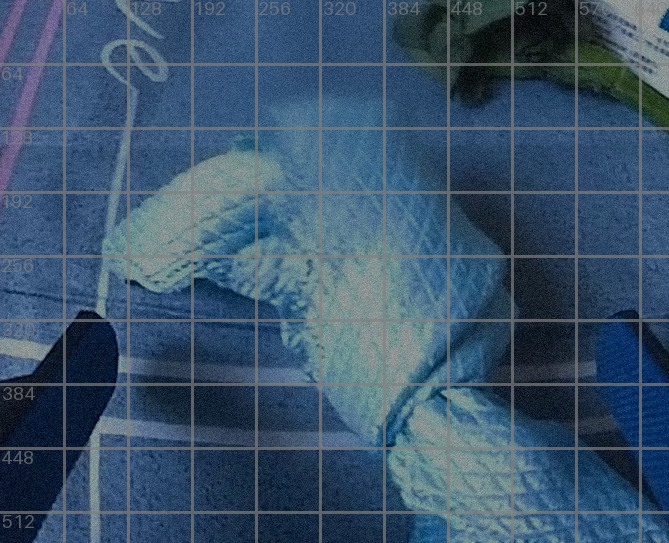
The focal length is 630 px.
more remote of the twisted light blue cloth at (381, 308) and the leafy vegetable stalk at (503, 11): the leafy vegetable stalk
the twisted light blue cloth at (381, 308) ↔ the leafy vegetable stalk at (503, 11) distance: 8 cm
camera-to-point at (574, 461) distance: 10 cm
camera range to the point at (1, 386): 9 cm
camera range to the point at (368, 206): 11 cm
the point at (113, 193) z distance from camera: 14 cm
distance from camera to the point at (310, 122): 11 cm
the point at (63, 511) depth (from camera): 12 cm
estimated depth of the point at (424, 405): 10 cm
